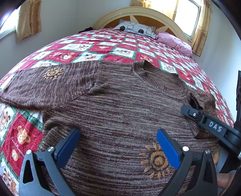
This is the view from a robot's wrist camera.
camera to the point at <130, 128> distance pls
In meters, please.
0.125m
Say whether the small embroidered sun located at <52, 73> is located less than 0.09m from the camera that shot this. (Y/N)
N
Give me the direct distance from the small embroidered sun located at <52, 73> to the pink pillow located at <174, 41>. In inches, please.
55.3in
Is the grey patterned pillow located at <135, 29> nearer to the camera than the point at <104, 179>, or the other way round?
the point at <104, 179>
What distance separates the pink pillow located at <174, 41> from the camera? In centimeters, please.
88.0cm
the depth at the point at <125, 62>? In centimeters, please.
26.5cm
